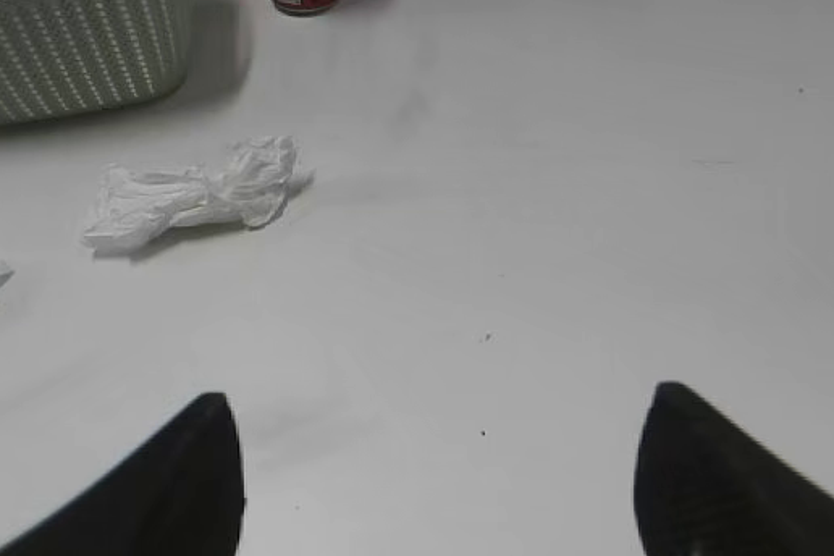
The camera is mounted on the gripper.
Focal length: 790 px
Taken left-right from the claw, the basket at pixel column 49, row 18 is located 20.3 centimetres left.
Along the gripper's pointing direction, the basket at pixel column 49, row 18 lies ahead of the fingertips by 35.4 centimetres.
